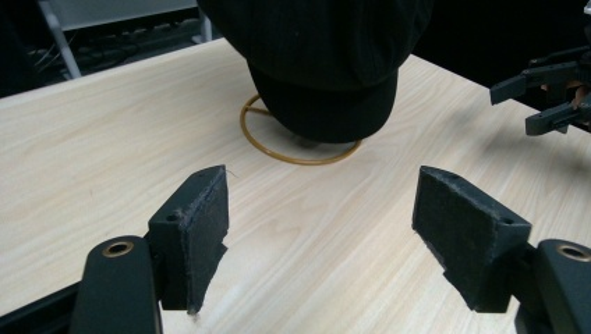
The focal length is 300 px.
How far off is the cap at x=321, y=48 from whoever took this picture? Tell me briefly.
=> Estimated at 23.0 centimetres.
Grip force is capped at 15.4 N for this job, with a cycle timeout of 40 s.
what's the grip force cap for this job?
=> 15.4 N
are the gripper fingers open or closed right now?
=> The gripper fingers are open, with a wide gap between them.
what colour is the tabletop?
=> The tabletop is a light wood colour.
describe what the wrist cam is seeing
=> A black cap sits on a gold wire stand on a light wood table, with two dark gripper fingers in the foreground and part of another dark mechanism at the right edge.
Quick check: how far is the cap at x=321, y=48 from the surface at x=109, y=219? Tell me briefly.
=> 23.4 centimetres
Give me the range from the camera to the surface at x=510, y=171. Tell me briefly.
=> Its depth is about 38.2 centimetres.
